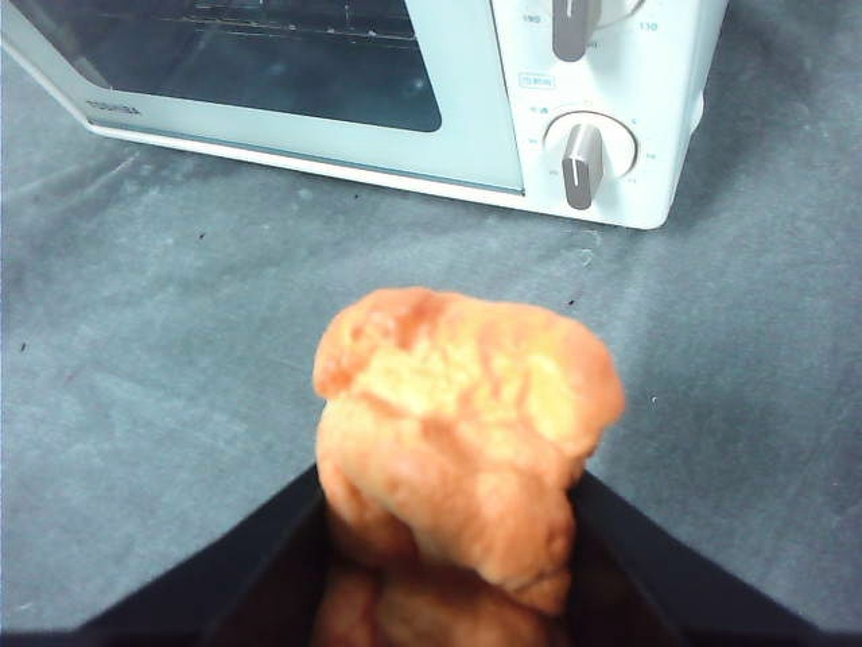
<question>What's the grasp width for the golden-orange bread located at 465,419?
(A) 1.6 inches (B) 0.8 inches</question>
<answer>(A)</answer>
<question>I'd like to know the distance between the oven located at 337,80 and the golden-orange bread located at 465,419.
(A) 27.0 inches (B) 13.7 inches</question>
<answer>(B)</answer>
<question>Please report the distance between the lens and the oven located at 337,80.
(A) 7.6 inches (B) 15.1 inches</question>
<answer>(B)</answer>
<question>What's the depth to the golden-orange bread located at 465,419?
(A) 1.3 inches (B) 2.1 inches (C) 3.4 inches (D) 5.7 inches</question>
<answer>(C)</answer>
